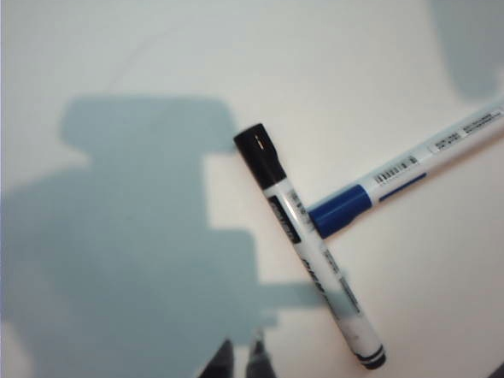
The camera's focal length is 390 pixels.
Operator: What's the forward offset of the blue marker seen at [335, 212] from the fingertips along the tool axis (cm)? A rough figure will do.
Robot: 11 centimetres
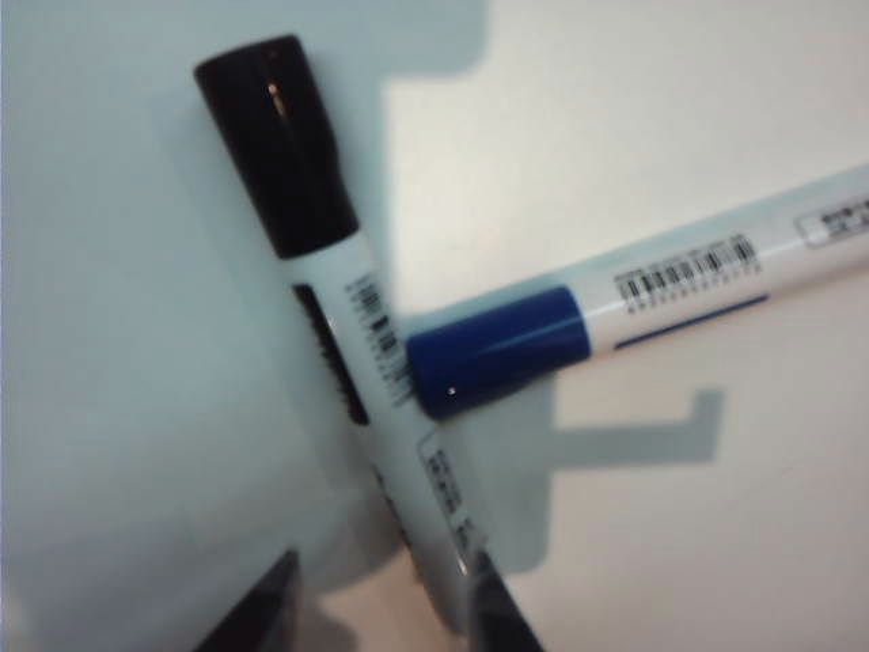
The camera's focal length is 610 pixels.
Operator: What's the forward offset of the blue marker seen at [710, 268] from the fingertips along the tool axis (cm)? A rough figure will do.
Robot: 4 centimetres
